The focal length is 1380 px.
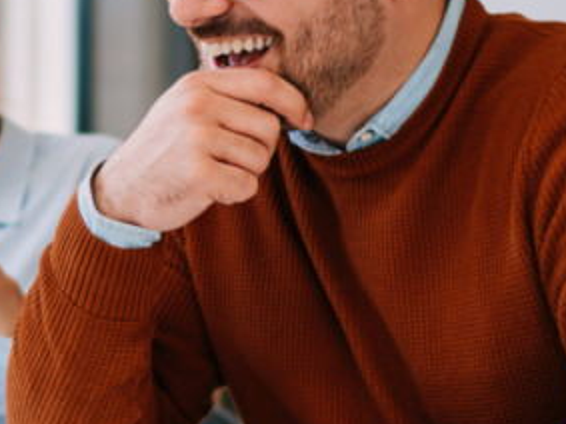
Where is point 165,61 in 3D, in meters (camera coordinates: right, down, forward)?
(-0.34, -0.44, 3.97)

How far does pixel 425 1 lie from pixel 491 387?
0.41m

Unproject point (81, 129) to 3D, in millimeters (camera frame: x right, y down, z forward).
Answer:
(-576, -237, 3907)

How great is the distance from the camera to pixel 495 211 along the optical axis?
4.42 ft

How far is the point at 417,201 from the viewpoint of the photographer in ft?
4.56

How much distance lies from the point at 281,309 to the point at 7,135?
2.73 ft

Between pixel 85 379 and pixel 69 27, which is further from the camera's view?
pixel 69 27

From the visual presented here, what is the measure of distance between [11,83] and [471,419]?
2724 mm

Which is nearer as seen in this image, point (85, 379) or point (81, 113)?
point (85, 379)

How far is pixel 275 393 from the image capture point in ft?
4.97

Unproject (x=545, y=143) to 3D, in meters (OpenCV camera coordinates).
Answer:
(0.24, -0.06, 1.30)

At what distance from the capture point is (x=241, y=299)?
58.9 inches

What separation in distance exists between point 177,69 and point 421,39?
2.54m

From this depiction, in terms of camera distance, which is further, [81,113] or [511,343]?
[81,113]

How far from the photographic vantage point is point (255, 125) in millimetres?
1317

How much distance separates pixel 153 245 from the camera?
1384 mm

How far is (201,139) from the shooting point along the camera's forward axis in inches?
50.9

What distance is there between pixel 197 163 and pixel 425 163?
0.80ft

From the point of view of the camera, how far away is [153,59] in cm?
398

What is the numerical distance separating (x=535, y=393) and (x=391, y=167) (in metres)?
0.26

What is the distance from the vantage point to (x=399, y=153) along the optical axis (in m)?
1.41
